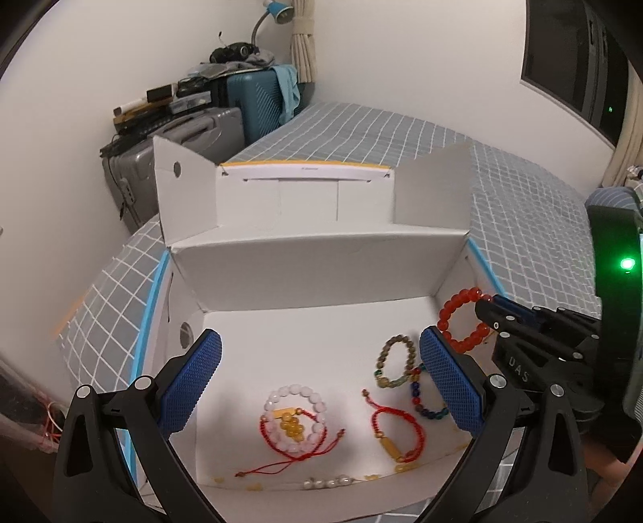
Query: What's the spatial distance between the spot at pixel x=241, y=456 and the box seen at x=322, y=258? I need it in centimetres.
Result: Roughly 22.5 centimetres.
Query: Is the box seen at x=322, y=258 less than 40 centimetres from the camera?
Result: Yep.
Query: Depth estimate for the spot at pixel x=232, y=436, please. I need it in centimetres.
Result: Roughly 19.7 centimetres.
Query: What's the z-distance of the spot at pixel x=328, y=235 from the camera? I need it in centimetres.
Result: Roughly 23.0 centimetres.
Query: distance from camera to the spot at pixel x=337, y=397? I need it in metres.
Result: Roughly 0.237 metres.
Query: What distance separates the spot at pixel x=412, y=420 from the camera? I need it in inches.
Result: Roughly 8.4 inches.
